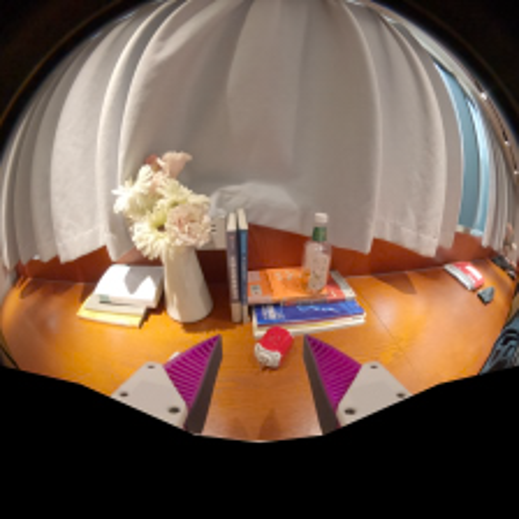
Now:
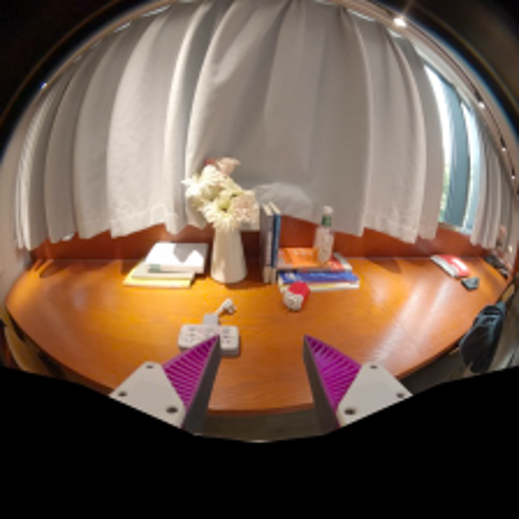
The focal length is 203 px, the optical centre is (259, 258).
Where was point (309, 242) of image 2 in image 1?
[297, 261]
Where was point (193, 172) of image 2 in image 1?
[127, 177]
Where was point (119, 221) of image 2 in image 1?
[64, 244]
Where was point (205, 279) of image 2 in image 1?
[160, 314]
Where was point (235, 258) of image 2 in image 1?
[191, 291]
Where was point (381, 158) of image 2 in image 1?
[389, 146]
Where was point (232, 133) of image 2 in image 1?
[187, 120]
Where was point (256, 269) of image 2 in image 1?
[224, 302]
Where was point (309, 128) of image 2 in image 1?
[291, 106]
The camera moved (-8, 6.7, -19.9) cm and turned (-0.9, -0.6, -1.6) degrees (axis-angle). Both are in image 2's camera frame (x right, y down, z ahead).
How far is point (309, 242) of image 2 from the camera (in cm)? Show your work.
In image 1: (297, 261)
Lens distortion: small
Corrected for the turn = (297, 261) rotated by (0.9, 0.6, 1.6) degrees = (299, 259)
Shift in y = 259 - 242 = 17 px
Pixels from centre = 259 - 258 = 1 px
Depth = (focal length * move down - pixels from centre * move ahead) / shift = (203 * 6.7 - 1 * (-19.9)) / 17 = (1360.1 - (-19.9)) / 17 = 1380 / 17 = 81.2 cm
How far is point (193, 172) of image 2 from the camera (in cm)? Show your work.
In image 1: (127, 177)
Lens distortion: too large to triangulate
Estimated depth ≈ 53.5 cm
